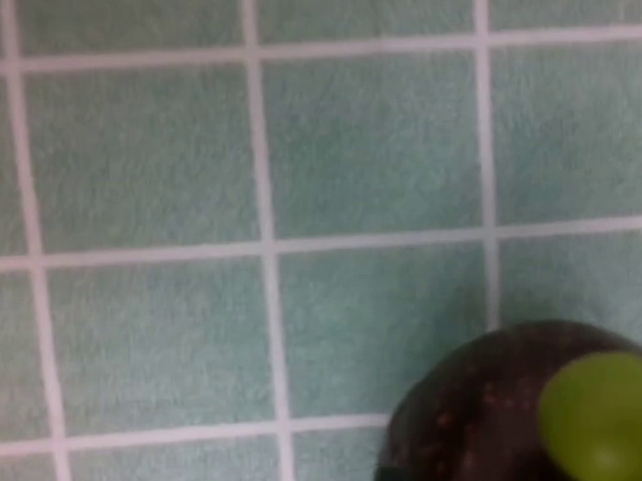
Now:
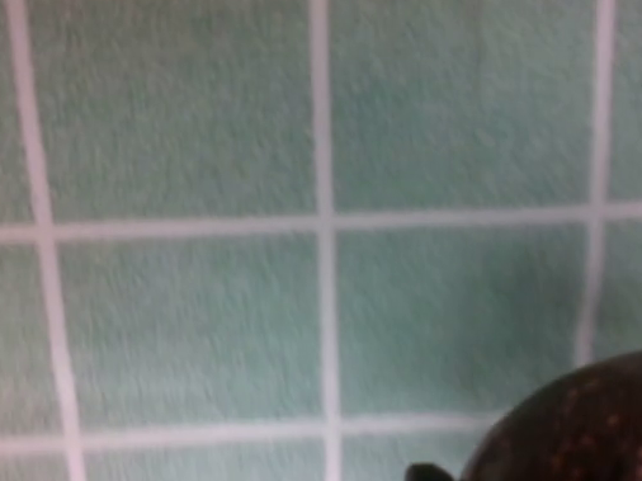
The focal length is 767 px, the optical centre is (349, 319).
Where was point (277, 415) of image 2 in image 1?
[233, 414]
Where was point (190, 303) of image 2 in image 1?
[157, 319]
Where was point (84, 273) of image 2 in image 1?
[68, 296]
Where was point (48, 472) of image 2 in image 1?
[37, 472]
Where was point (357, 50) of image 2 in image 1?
[287, 109]
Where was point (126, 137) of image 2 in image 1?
[103, 183]
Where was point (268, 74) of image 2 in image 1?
[216, 130]
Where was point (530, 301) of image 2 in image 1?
[443, 308]
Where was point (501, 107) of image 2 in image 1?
[406, 150]
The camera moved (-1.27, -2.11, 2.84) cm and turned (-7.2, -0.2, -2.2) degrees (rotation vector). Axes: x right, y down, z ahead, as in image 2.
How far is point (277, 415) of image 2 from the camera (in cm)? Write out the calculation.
In image 1: (233, 414)
Lens distortion: small
Corrected for the turn = (233, 414) rotated by (7.2, 0.2, 2.2) degrees = (235, 313)
Shift in y = 313 − 415 = -102 px
Pixels from centre = 313 − 319 = -6 px
Depth = (focal length × move down − pixels from centre × move ahead) / shift = (767 × (-2.11) − (-6) × 2.84) / (-102) = (-1618.37 − (-17.04)) / (-102) = -1601.33 / (-102) = 15.7 cm
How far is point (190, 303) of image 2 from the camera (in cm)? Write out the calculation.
In image 1: (157, 319)
Lens distortion: small
Corrected for the turn = (157, 319) rotated by (7.2, 0.2, 2.2) degrees = (160, 215)
Shift in y = 215 − 303 = -88 px
Pixels from centre = 215 − 319 = -104 px
Depth = (focal length × move down − pixels from centre × move ahead) / shift = (767 × (-2.11) − (-104) × 2.84) / (-88) = (-1618.37 − (-295.36)) / (-88) = -1323.01 / (-88) = 15.0 cm
